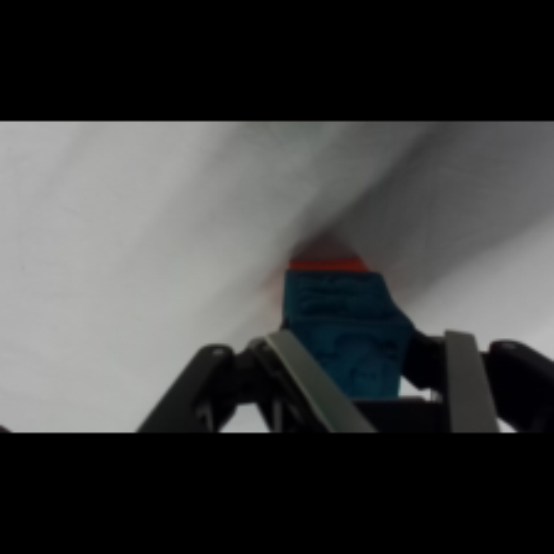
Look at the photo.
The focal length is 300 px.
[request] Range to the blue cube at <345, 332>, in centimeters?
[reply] 12 cm.
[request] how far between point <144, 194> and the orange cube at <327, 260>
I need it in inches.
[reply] 6 in.
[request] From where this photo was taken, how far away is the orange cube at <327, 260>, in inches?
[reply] 9 in.
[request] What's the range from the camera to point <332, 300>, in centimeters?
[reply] 14 cm.
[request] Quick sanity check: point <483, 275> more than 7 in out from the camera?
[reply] Yes.
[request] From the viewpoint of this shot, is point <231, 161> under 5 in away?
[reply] No.
